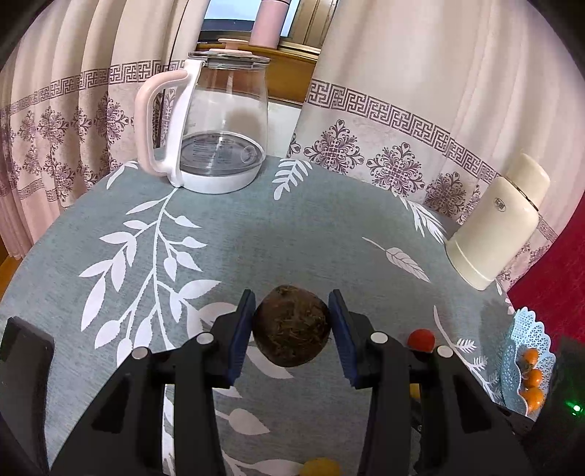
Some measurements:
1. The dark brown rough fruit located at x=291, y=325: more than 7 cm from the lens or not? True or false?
true
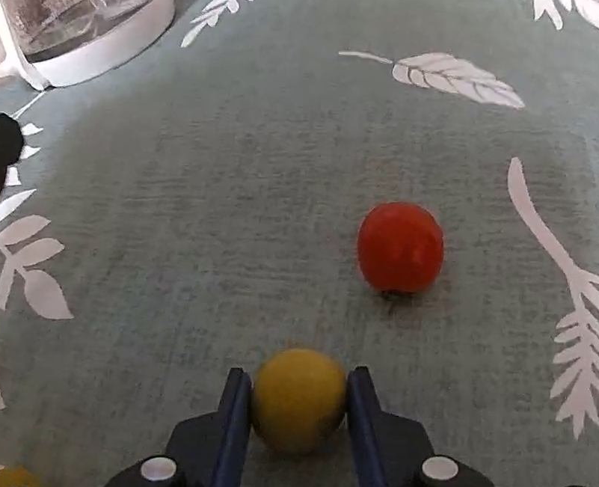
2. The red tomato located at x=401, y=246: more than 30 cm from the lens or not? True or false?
false
